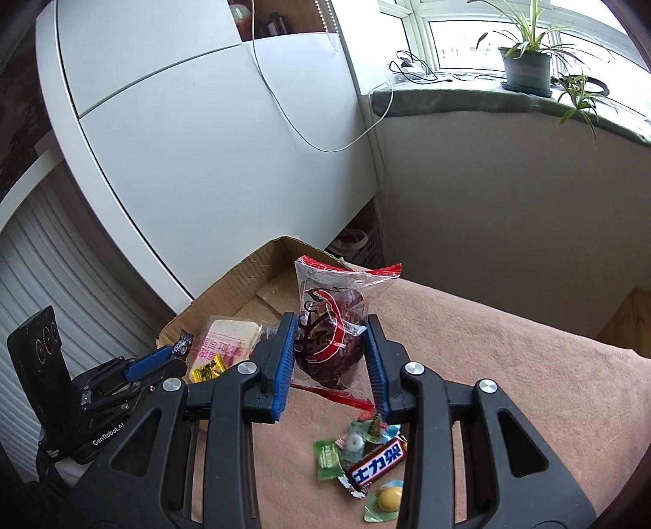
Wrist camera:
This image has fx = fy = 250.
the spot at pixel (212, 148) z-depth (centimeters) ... 35.6
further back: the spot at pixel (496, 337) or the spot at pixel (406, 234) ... spot at pixel (406, 234)
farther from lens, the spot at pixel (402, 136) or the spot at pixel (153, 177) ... spot at pixel (402, 136)
